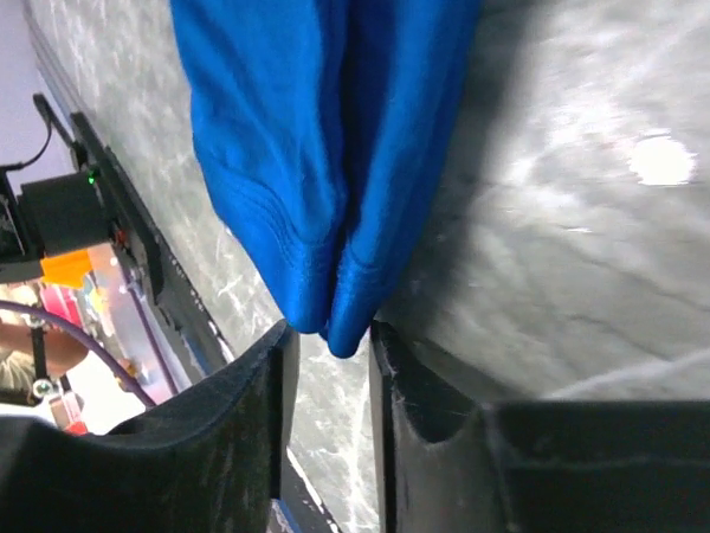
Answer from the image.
The spot at <89, 72> is at a depth of 39.1cm.
The z-distance from the camera to the spot at <516, 306> is 10.6cm.
The distance from the camera to the spot at <478, 132> is 10.0cm.
The direct distance between the spot at <279, 172> and the spot at <478, 132> works out to 4.8cm.
Seen from the camera, the spot at <560, 20> lies at a depth of 8.0cm.
Measured in 3D, the distance from the spot at <560, 20> to the spot at <692, 372> is 5.9cm.
Seen from the camera, the spot at <279, 172> lies at a depth of 12.2cm.
In this image, the depth of the spot at <644, 409> is roughly 3.5cm.
